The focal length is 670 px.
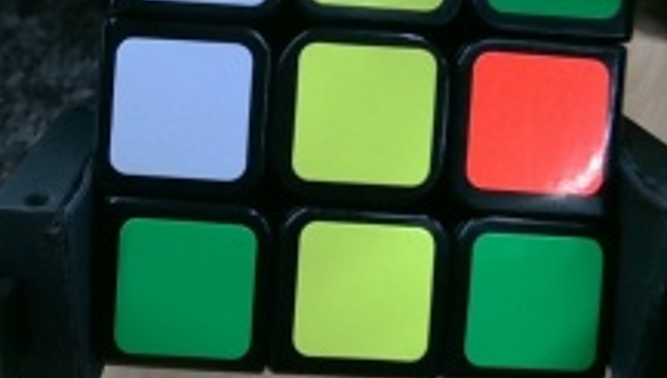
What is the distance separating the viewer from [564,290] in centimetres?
8.6

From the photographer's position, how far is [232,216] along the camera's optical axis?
8.2cm

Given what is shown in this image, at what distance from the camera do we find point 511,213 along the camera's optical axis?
0.086 meters

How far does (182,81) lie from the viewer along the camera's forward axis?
0.263 ft

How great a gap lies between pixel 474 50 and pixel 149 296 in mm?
50

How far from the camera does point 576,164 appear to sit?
8.6 cm

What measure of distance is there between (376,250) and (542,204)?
2.1 cm

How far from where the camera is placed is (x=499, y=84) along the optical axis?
83 millimetres

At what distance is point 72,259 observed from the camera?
73 millimetres

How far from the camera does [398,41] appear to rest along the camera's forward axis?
0.081 meters

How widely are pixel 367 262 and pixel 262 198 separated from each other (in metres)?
0.015

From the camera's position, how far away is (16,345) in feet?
0.238

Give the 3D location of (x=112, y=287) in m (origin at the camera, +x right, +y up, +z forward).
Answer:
(-0.028, -0.012, 0.083)

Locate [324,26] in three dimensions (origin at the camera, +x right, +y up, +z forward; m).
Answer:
(-0.001, 0.020, 0.080)

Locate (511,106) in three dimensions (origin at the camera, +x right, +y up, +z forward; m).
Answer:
(0.022, 0.010, 0.084)

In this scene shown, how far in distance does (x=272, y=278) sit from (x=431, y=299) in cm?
2.0
